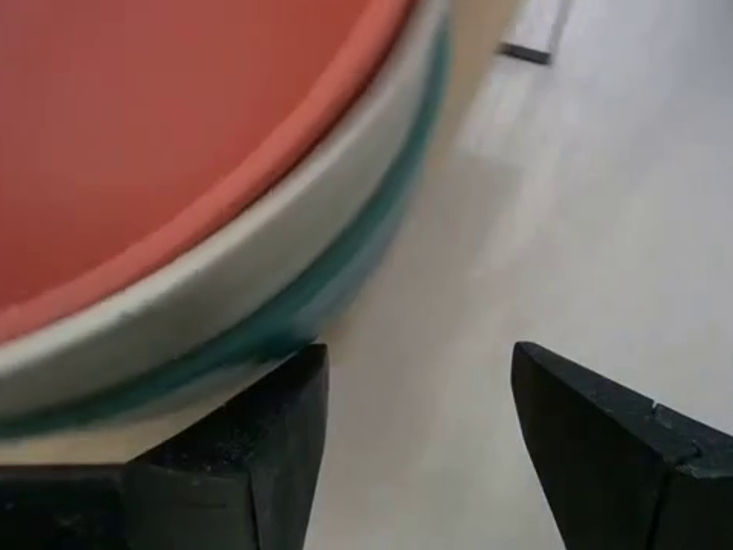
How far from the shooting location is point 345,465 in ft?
0.91

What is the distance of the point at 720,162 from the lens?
0.34m

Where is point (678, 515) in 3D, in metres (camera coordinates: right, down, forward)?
(0.036, 0.028, 0.056)

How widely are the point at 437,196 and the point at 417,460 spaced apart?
177mm

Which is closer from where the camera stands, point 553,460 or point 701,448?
point 701,448

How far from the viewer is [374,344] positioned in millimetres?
307

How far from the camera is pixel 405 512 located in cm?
26.4

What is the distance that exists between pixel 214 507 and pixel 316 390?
0.04 m

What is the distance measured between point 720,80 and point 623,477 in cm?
41.7

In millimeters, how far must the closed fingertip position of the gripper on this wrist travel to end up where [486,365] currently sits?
197

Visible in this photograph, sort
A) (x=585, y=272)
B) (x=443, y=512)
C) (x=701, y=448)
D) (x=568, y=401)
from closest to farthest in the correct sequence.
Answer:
(x=701, y=448), (x=568, y=401), (x=443, y=512), (x=585, y=272)

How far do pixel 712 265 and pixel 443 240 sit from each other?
16.9 centimetres

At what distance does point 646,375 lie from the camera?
0.28 m

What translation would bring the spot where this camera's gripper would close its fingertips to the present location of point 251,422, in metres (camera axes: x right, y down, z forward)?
(-0.028, 0.001, -0.039)

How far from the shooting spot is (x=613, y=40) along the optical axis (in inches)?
15.50

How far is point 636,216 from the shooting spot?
325mm

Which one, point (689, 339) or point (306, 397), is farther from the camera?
point (689, 339)

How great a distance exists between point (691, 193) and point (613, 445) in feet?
1.07

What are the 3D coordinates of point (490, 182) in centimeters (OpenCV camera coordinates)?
(8.8, -6.5, 34.9)

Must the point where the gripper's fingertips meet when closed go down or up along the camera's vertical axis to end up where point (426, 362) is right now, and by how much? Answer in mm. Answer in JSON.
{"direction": "down", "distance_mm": 33}

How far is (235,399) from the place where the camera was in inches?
3.00

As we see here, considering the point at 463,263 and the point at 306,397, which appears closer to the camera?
the point at 306,397

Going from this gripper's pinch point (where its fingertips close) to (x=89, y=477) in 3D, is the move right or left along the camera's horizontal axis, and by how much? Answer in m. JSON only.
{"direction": "left", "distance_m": 0.032}

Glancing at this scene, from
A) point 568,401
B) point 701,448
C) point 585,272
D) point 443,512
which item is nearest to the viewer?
point 701,448

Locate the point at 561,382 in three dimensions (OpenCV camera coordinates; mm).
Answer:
(34, 19, 86)

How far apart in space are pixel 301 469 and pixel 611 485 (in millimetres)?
48

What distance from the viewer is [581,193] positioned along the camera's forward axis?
1.106 ft
